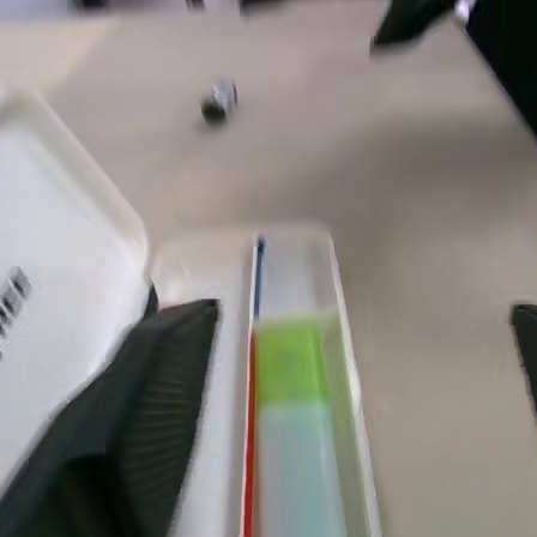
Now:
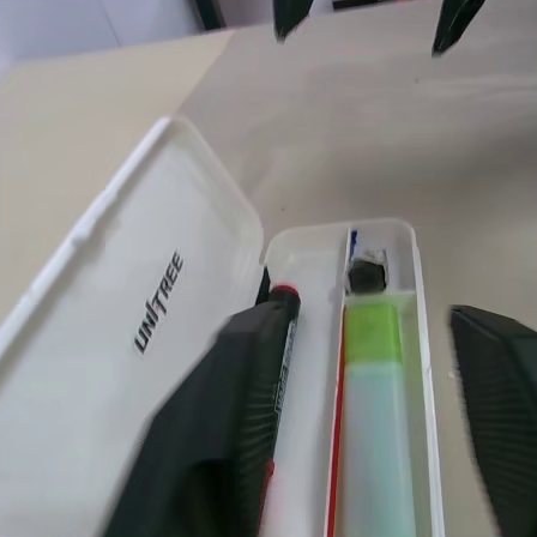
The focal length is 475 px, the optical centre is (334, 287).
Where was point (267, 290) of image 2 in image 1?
[156, 313]
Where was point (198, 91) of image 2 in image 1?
[72, 78]
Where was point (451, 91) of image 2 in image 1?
[360, 93]
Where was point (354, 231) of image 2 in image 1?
[260, 242]
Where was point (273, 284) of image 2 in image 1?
[163, 305]
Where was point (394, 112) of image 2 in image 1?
[301, 111]
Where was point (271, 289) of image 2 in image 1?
[160, 311]
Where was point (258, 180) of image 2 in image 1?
[145, 181]
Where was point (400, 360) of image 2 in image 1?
[324, 395]
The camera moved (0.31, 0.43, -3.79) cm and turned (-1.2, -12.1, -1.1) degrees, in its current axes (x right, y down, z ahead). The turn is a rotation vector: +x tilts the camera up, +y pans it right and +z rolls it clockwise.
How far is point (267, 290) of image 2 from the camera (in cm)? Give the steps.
Match in image 1: (156, 313)
Lens distortion: small
With the camera's turn undone = (156, 313) rotated by (1.2, 12.1, 1.1) degrees = (263, 300)
Disparity in y = 300 - 290 = 10 px
Pixels from centre = 300 - 287 = 13 px
Depth = (focal length * move down - pixels from centre * move ahead) / disparity = (475 * 0.43 - 13 * (-3.79)) / 10 = (204.25 - (-49.27)) / 10 = 253.52 / 10 = 25.4 cm
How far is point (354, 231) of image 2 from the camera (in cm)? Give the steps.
Match in image 1: (260, 242)
Lens distortion: small
With the camera's turn undone = (260, 242) rotated by (1.2, 12.1, 1.1) degrees = (362, 232)
Disparity in x = 362 - 354 = 8 px, too small to triangulate
Depth ≈ 28.9 cm
